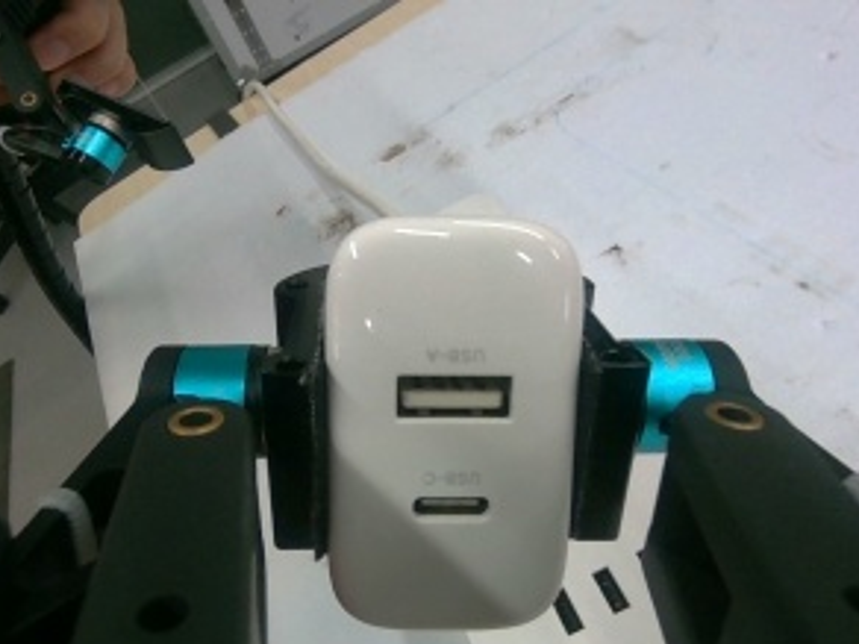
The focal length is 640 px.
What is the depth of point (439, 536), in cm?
7.0
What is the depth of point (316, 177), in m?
0.417
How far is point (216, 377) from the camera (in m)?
0.073
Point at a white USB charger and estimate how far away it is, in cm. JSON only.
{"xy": [451, 421], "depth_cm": 6.7}
